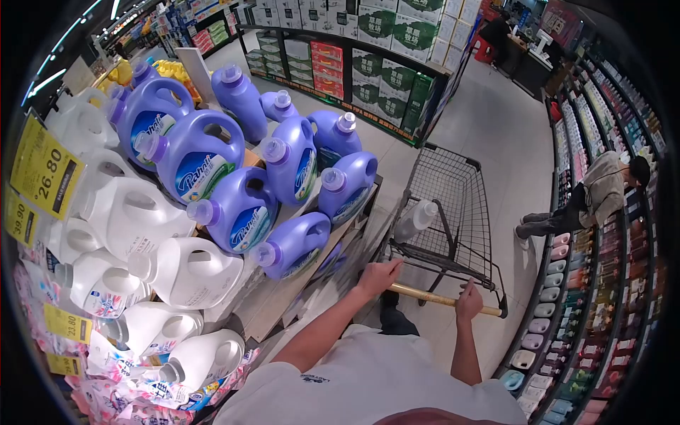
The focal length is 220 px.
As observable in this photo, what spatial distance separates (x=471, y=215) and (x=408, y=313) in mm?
878

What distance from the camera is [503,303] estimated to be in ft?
1.88

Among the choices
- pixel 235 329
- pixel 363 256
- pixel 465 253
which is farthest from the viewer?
pixel 363 256

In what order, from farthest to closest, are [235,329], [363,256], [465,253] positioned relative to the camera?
1. [363,256]
2. [465,253]
3. [235,329]

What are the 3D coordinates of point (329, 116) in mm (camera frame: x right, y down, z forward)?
(-37, -286, 637)

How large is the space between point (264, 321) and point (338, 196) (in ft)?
1.60

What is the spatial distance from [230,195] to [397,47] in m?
1.46

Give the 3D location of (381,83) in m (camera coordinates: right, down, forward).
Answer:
(0.327, -1.035, 1.569)

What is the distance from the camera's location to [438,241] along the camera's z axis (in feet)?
3.93

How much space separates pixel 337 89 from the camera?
190.2 cm

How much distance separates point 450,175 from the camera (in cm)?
125.1

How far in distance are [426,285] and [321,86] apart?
2.12 metres

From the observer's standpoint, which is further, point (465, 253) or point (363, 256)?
point (363, 256)

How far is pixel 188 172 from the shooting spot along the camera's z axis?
0.39 m

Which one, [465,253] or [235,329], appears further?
[465,253]

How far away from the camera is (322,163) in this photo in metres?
0.79

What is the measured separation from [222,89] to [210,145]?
185mm

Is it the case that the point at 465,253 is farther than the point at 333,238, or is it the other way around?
the point at 465,253

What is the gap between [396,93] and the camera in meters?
1.55

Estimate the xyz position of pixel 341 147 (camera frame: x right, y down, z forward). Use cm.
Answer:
(0.1, -18.9, 65.3)

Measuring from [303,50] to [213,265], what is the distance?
2014 mm

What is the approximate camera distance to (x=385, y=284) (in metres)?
0.56

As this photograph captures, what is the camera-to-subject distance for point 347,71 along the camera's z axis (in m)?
1.66
